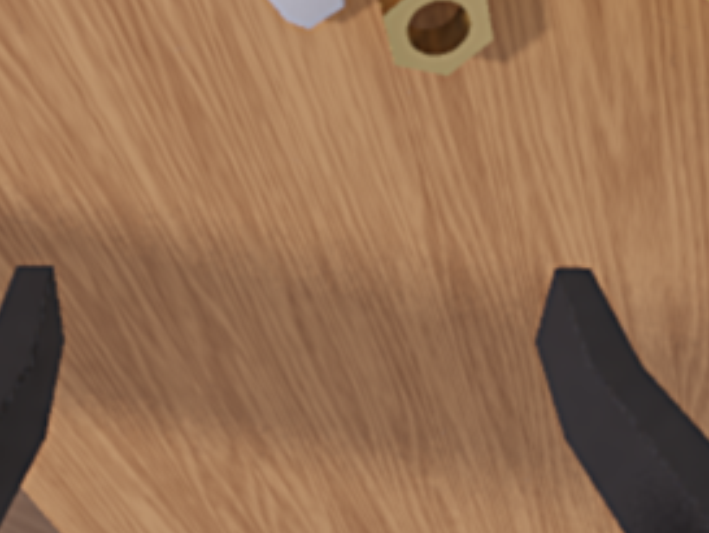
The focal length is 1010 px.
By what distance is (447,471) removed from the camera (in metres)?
0.409

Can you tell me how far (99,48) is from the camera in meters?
0.261

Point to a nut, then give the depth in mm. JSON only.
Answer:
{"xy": [445, 37], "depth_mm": 265}

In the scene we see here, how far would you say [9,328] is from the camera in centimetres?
14.0

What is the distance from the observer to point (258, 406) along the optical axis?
14.57 inches

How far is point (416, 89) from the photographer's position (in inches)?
11.12

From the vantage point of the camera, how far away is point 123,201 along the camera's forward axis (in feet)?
0.978

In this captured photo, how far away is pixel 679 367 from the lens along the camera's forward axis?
379 millimetres
